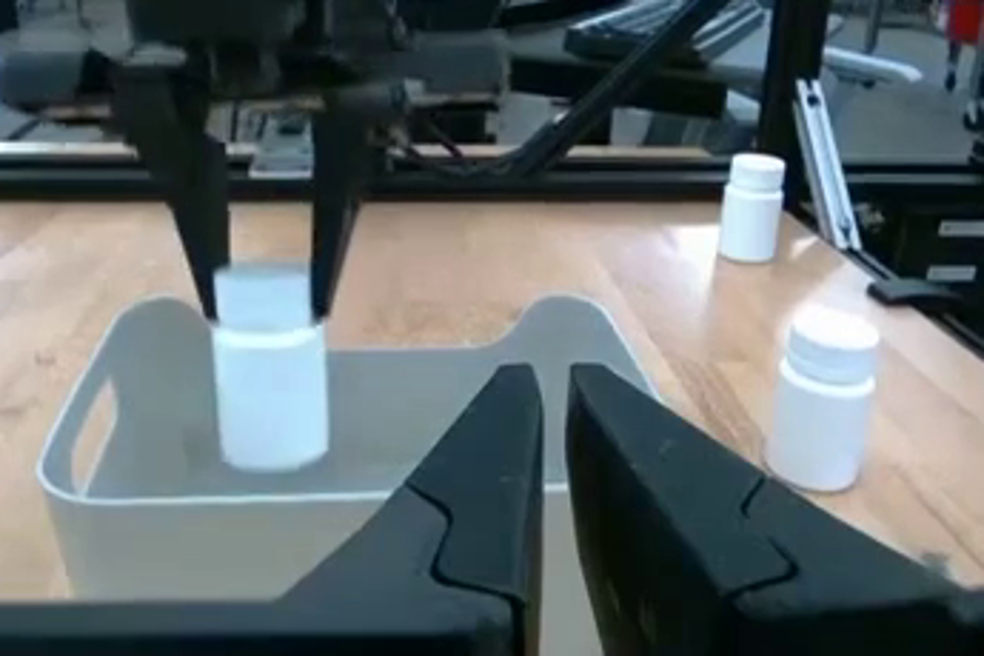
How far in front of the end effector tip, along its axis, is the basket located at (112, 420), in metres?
approximately 0.203 m

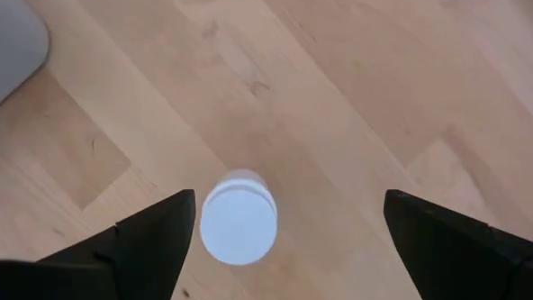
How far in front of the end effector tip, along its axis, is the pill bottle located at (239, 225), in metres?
approximately 0.020 m

